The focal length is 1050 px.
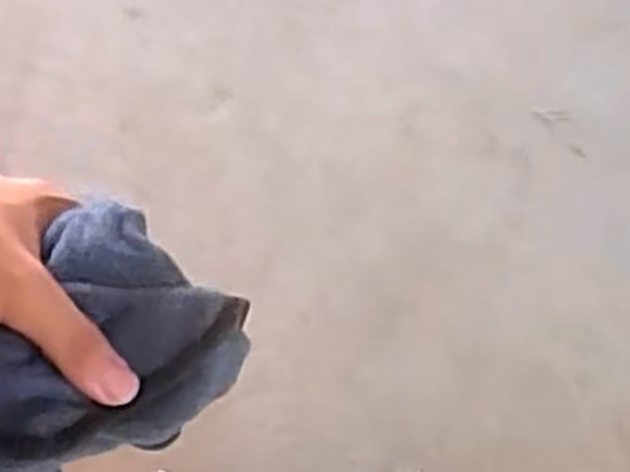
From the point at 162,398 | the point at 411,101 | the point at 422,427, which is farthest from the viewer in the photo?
the point at 411,101

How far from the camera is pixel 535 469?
1392mm

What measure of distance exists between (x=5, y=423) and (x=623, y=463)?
1.146 m

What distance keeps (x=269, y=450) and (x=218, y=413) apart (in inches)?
3.29

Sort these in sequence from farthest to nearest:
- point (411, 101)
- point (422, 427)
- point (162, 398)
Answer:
point (411, 101) > point (422, 427) > point (162, 398)

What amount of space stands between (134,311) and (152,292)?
10mm

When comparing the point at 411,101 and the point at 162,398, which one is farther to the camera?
the point at 411,101

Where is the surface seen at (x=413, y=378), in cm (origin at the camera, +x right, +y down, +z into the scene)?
(13.0, 18.8, 139.5)

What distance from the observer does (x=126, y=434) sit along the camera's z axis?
43.2cm

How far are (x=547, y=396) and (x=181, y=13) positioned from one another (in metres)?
0.765

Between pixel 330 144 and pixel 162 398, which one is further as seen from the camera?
pixel 330 144

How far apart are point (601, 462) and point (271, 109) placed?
0.677 m

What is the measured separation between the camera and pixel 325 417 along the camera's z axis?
55.05 inches

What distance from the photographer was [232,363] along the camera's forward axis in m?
0.454

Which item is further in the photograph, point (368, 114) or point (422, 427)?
point (368, 114)

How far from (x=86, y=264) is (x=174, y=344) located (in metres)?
0.049

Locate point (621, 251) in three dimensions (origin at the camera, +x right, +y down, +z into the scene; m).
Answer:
(0.444, 0.022, 1.516)

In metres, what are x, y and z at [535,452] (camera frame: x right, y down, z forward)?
(0.292, 0.286, 1.396)

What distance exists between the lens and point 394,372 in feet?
4.577

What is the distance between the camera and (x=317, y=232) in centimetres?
146.2

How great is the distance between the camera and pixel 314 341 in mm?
1410

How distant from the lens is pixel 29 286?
0.398 m

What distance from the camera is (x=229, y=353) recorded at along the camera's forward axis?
1.477 feet
